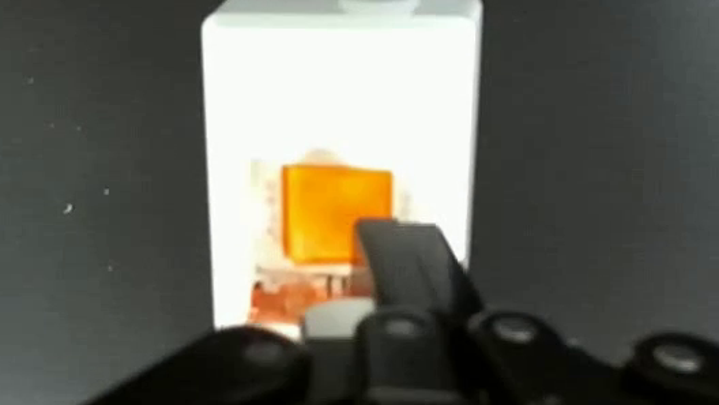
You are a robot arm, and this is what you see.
Point <422, 351> sits 4.9 in from the camera.
Looking through the camera, point <388, 317> is about 5.2 in away.
The distance from the camera to point <605, 194> exceeds that to point <270, 390> by 4.2 in.
